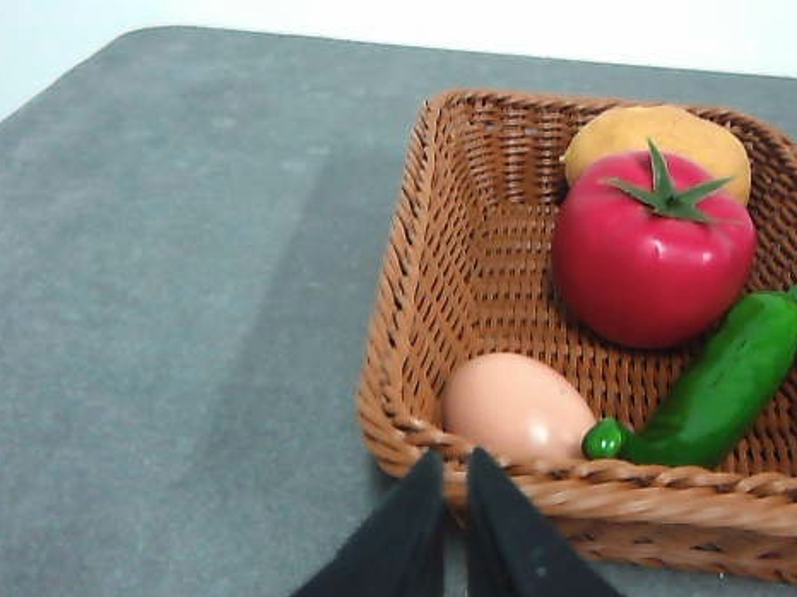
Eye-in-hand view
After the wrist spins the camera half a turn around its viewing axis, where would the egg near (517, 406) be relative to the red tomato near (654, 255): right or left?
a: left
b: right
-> b
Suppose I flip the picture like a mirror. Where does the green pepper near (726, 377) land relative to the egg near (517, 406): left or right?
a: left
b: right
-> a
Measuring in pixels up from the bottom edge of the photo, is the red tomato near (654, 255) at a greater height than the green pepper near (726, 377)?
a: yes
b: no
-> a
